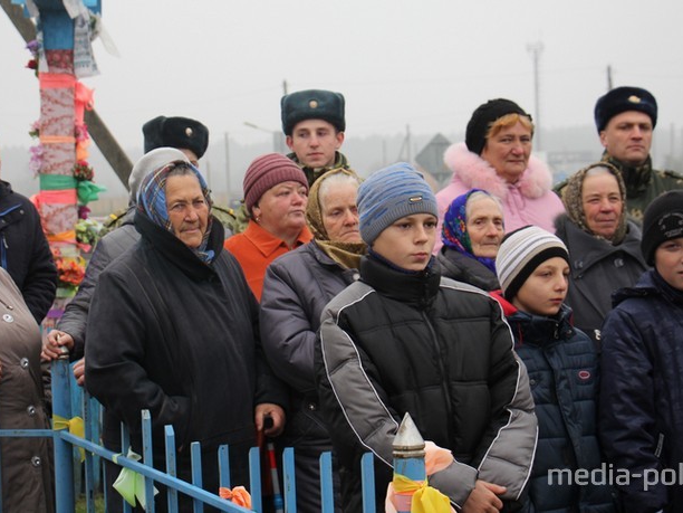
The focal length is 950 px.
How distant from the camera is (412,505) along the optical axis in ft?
7.27

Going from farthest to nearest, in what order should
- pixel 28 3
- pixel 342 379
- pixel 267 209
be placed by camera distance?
pixel 28 3
pixel 267 209
pixel 342 379

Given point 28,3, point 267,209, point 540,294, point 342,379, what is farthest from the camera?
point 28,3

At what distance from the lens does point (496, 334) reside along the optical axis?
313 cm

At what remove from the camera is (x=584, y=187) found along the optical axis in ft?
14.9

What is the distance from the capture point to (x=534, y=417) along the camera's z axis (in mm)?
3089

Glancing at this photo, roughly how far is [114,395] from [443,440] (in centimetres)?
113

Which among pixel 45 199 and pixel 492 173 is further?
pixel 45 199

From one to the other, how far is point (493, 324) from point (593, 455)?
0.66 metres

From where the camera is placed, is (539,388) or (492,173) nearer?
(539,388)

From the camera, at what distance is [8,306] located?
438 centimetres

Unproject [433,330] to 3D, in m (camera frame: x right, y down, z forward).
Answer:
(0.29, 0.24, 3.04)

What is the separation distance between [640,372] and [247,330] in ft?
4.81

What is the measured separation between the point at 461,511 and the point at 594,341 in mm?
1293

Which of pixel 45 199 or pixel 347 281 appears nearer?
pixel 347 281

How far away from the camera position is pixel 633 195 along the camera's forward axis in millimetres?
5380

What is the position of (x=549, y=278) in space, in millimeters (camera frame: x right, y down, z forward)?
(786, 84, 3613)

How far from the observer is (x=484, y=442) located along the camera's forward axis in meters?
3.02

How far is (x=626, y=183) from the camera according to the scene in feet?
17.6

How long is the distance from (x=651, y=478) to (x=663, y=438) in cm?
18

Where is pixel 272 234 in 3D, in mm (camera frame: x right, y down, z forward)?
(-317, -103, 4383)

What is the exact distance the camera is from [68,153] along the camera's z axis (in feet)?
22.3

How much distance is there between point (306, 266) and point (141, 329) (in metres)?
0.76
